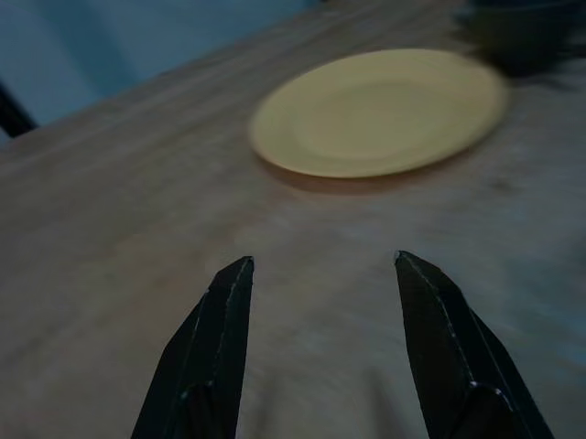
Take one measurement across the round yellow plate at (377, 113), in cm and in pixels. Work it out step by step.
Physical size ~ 21.4 cm
Endpoints: (251, 138), (505, 88)
Size in pixels = sqrt((505 - 251)**2 + (138 - 88)**2) = 259 px
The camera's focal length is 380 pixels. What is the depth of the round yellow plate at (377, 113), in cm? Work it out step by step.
Distance = focal length * physical size / size in pixels = 380 * 21.4 / 259 = 31.4 cm
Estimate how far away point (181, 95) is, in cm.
48.6
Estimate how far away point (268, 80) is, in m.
0.449
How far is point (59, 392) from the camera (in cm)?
19.9
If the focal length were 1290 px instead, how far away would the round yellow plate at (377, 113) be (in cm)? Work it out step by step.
Distance = focal length * physical size / size in pixels = 1290 * 21.4 / 259 = 106.6 cm
